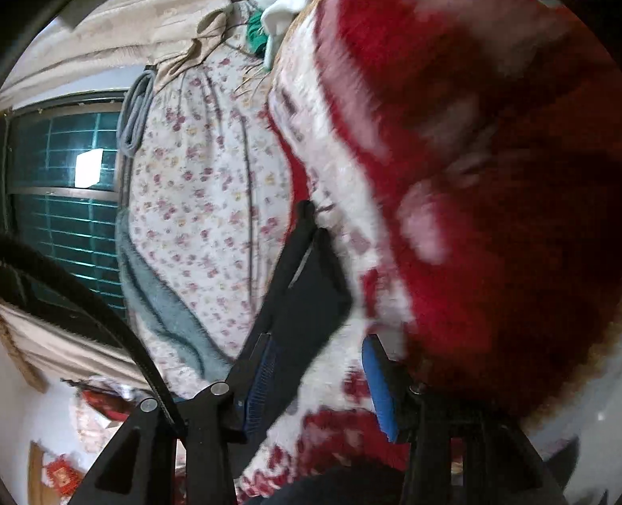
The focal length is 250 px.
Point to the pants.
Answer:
(309, 295)

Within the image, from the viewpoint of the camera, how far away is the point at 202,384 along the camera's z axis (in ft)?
3.004

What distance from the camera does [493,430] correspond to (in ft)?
0.153

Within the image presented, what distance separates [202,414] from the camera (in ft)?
0.190

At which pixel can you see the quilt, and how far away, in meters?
(201, 195), 0.627 meters

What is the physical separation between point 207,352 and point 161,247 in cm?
40.0

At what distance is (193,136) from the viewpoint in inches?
21.72

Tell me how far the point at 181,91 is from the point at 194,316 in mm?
712

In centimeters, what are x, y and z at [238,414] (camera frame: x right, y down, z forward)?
(-2.3, 5.0, 6.3)

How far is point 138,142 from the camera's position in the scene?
55.7cm

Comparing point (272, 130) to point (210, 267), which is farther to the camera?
point (210, 267)

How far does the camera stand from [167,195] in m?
0.617

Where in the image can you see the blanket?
[473,195]

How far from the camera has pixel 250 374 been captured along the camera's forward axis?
0.262 ft

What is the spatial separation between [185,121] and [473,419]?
0.739m

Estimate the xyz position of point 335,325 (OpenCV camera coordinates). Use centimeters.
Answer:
(1.9, 5.7, 18.8)

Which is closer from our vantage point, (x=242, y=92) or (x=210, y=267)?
(x=242, y=92)

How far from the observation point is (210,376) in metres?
0.836

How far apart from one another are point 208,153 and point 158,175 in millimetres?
174

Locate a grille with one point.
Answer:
(65, 219)

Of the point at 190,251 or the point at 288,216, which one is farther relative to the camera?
the point at 190,251
